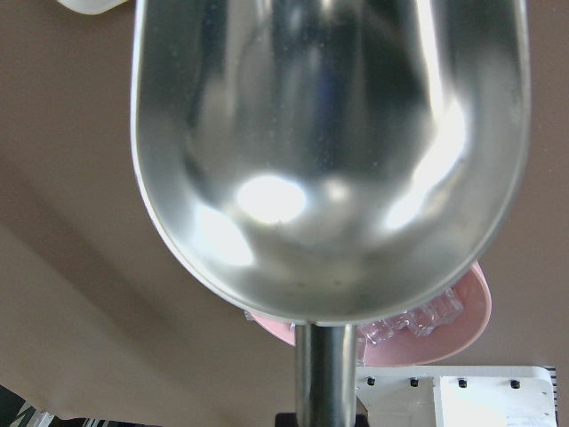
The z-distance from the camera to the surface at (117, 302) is 596 mm.
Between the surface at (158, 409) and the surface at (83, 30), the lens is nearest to the surface at (83, 30).
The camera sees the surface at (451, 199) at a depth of 125 mm.
